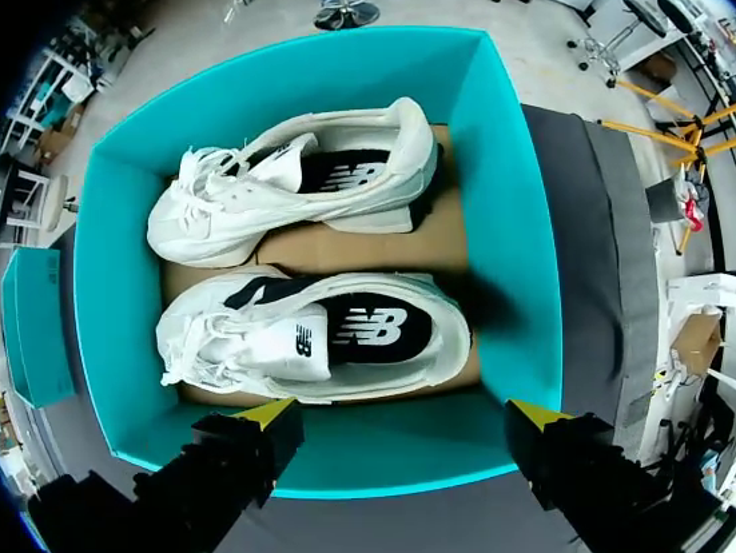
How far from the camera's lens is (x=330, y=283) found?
0.176m

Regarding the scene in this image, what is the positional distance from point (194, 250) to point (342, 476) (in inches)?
8.52

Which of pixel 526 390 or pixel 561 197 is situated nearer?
pixel 526 390

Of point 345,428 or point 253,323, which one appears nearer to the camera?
point 253,323

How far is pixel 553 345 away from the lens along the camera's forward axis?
0.125 metres

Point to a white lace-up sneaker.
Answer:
(225,339)

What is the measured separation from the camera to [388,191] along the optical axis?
0.599 ft

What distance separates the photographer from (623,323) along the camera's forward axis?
247mm

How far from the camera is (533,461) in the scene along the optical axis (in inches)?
2.61

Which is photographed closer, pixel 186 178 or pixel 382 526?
pixel 186 178

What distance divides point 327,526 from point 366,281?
0.339m

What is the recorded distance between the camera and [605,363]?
0.247 metres

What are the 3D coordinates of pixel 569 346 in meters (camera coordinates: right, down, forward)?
(0.228, 0.077, 0.252)

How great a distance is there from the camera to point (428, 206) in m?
0.261

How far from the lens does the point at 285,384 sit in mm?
171

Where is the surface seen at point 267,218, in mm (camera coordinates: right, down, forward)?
(-72, -42, 189)

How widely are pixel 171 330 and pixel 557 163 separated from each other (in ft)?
1.463

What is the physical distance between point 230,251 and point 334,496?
0.218 meters
